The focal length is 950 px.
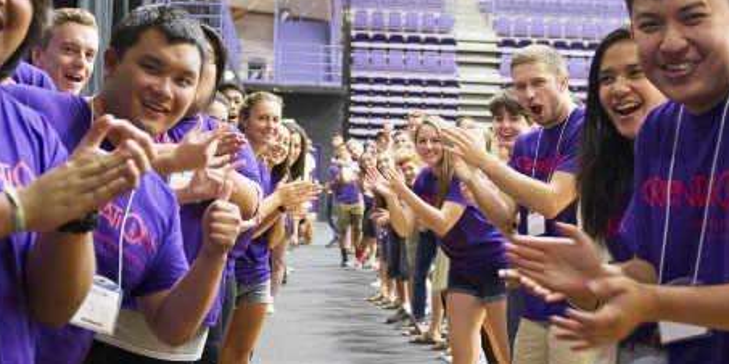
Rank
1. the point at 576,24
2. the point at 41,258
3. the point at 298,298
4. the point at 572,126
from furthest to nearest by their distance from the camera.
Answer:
the point at 576,24, the point at 298,298, the point at 572,126, the point at 41,258

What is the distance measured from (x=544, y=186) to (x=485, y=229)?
1.52 meters

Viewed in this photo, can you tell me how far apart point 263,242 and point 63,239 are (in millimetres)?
3098

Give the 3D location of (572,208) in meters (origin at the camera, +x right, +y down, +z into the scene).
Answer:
(0.68, 0.09, 3.09)

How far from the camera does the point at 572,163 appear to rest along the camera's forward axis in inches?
116

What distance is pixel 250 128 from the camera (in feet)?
14.6

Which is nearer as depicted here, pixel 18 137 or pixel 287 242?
pixel 18 137

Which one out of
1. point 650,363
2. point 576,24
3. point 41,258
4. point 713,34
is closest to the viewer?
point 41,258

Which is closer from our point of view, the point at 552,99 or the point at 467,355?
the point at 552,99

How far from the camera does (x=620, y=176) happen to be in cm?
256

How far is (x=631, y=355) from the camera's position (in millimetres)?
2112

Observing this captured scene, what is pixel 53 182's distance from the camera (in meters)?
1.26

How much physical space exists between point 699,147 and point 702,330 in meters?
0.34

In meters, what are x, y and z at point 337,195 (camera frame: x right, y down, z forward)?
(-0.41, 0.21, 14.13)

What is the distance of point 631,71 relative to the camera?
2501 millimetres

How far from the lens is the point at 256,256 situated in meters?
4.44

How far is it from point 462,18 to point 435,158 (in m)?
16.1

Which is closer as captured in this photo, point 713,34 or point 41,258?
point 41,258

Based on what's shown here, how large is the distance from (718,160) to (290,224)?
7.42m

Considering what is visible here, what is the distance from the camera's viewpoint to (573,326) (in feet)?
4.57

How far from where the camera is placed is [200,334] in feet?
9.55

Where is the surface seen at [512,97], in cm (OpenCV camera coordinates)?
(68, -39, 436)

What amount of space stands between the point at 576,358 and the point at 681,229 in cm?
129
